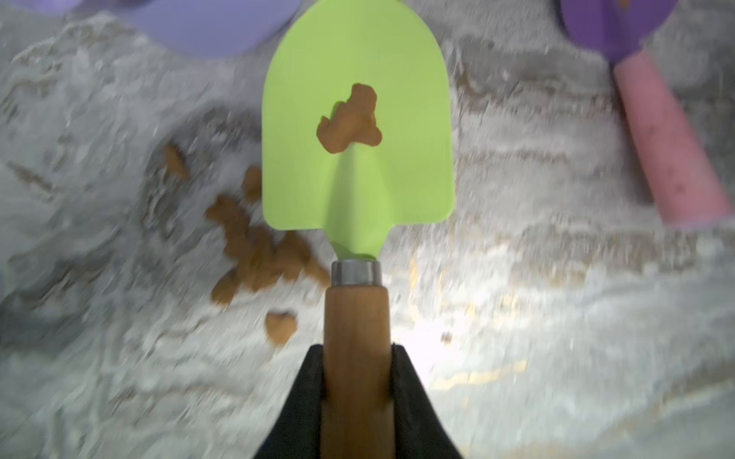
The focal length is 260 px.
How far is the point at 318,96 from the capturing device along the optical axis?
0.10 meters

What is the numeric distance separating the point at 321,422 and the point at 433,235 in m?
0.14

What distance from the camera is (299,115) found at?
0.346 feet

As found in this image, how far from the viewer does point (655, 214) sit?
0.17m

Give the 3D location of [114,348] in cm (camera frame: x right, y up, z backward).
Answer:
(-19.2, -9.6, -19.9)

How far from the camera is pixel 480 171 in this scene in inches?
7.13

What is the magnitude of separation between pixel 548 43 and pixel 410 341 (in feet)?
0.72

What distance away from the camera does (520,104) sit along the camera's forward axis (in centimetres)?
17.9

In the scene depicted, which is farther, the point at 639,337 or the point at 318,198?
the point at 639,337

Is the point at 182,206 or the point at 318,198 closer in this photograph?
the point at 318,198

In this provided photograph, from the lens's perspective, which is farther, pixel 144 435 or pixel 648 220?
pixel 144 435

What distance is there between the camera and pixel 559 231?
0.582 feet

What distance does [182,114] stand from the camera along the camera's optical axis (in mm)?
196

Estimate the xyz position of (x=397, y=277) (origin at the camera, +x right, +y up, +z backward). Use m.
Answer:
(0.025, -0.040, -0.185)

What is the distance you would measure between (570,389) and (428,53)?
22.1cm

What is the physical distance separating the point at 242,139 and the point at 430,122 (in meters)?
0.15

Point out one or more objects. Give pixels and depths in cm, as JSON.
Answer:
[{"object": "green trowel", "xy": [356, 214], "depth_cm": 9.5}]

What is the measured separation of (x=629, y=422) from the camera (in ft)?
0.57
